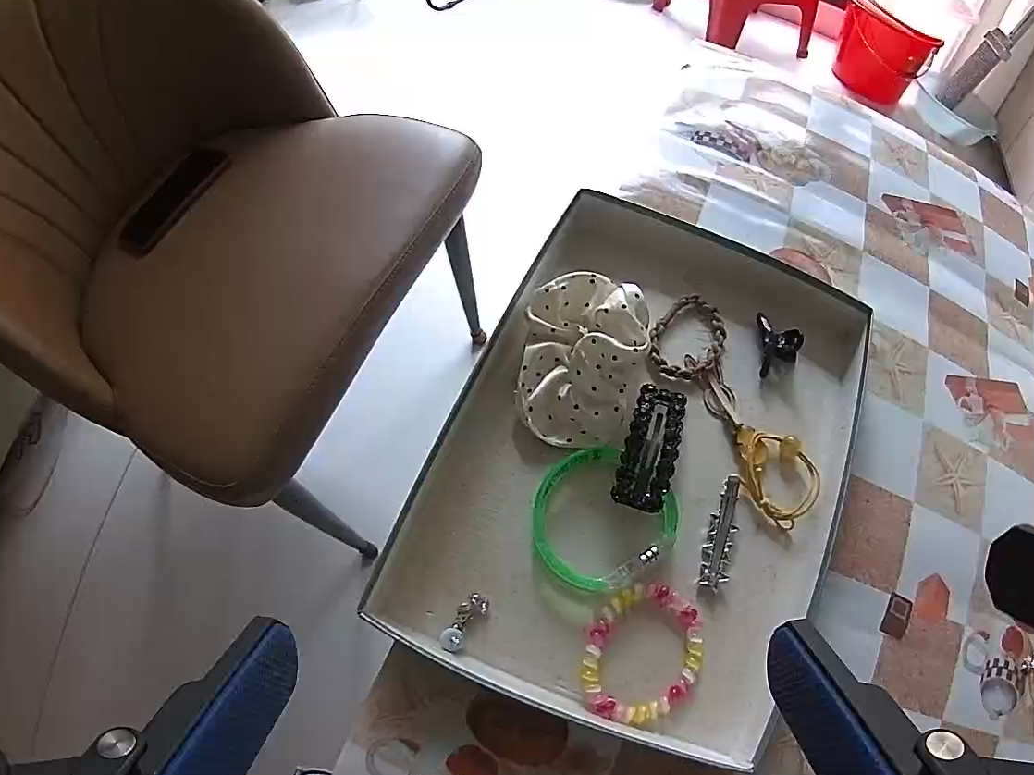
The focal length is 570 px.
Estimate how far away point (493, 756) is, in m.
0.27
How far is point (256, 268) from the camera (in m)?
0.51
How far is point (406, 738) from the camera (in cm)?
26.6
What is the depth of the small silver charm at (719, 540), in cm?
31.3
